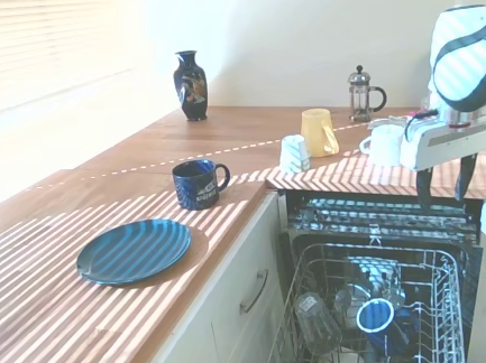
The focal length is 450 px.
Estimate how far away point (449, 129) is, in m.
0.75
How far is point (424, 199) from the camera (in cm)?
80.4
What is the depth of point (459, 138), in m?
0.77
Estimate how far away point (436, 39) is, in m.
0.71
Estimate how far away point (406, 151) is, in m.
0.74
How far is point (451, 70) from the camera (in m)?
0.59
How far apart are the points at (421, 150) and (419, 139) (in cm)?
2.2
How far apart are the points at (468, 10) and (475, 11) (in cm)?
1.0
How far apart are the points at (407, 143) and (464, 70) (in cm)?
18.4
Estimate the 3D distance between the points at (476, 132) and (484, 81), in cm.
23.7
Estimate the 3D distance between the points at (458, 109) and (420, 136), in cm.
10.8
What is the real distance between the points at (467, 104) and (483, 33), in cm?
9.4
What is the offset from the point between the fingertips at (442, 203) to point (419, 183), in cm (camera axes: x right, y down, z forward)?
-5.5, -3.9, -3.9
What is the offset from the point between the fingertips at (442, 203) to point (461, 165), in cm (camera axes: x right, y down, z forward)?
3.2, -7.2, -0.9
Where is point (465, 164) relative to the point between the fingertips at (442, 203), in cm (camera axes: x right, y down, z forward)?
3.5, -7.4, -1.7
